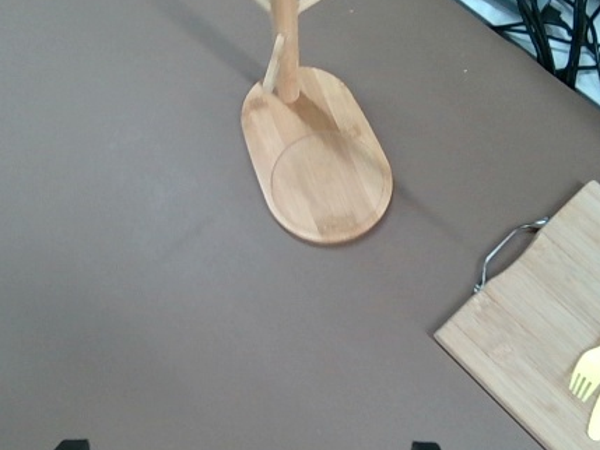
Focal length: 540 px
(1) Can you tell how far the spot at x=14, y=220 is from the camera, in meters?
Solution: 0.583
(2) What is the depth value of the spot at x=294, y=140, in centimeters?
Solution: 60.2
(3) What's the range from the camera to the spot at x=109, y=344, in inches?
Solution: 21.0
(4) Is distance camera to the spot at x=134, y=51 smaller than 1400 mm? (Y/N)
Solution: Y
